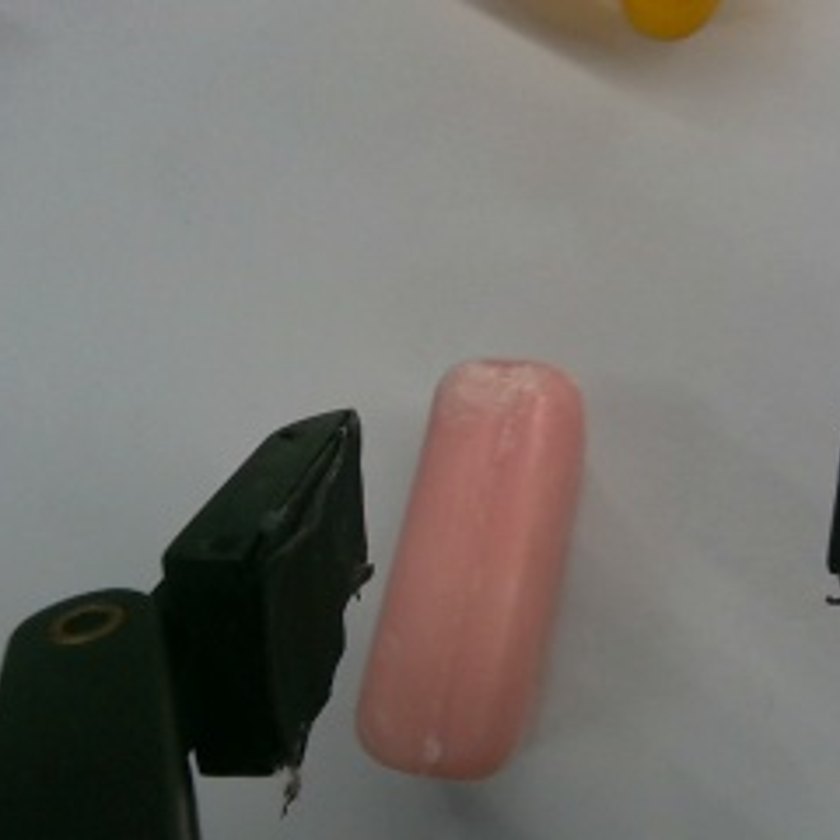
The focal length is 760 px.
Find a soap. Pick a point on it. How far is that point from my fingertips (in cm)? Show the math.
Where the fingertips would meet: pixel (594, 463), depth ≈ 11.2 cm
Soap: pixel (449, 684), depth ≈ 12.9 cm
Forward = object depth − fingertip depth = 12.9 − 11.2 = 1.7 cm
Right of the fingertips ≈ -2.3 cm
Down from the fingertips ≈ 3.9 cm
Total distance = √(forward² + right² + down²) = √(1.7² + (-2.3)² + 3.9²) = 4.8 cm
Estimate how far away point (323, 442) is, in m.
0.091
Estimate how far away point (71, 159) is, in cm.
23.7
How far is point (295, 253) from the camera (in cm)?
22.0
